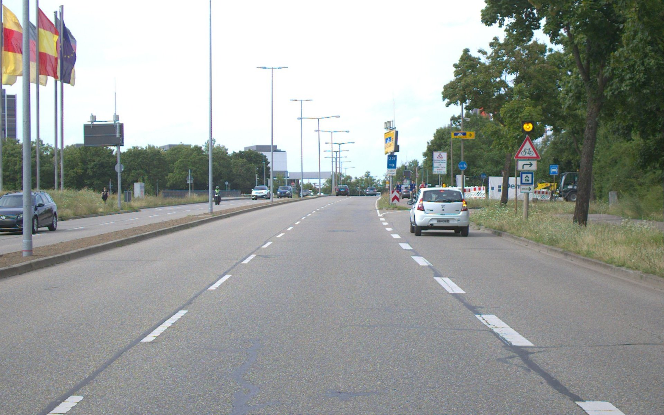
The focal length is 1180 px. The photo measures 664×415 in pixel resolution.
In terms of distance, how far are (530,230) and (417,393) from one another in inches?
1022

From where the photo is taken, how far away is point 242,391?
356 inches

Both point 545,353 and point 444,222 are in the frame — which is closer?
point 545,353

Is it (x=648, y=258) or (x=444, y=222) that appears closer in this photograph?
(x=648, y=258)

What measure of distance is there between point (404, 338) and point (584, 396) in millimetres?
3521

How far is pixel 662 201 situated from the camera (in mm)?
46900

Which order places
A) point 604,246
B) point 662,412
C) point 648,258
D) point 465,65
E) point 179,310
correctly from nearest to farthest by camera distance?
point 662,412
point 179,310
point 648,258
point 604,246
point 465,65

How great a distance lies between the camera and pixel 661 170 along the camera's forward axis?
50.4 metres

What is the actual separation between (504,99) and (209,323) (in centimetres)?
4431

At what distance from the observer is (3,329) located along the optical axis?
12795 millimetres

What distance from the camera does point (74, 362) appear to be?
10429 mm

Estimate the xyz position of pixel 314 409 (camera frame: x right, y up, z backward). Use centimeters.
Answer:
(-11, -144, -831)

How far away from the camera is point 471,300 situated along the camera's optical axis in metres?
16.7

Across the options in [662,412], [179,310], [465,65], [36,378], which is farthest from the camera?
[465,65]

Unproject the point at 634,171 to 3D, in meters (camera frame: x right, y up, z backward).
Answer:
(15.87, 1.65, -61.70)

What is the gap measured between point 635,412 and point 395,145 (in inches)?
2700

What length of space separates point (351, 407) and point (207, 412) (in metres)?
1.06

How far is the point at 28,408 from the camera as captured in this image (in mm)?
8341

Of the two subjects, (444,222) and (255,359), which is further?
(444,222)

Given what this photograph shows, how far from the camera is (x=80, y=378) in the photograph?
9.46 m

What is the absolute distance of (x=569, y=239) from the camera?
28.7 metres

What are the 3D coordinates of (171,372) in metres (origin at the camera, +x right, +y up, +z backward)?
(-1.33, -1.41, -9.90)

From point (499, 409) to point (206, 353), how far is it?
3.45m
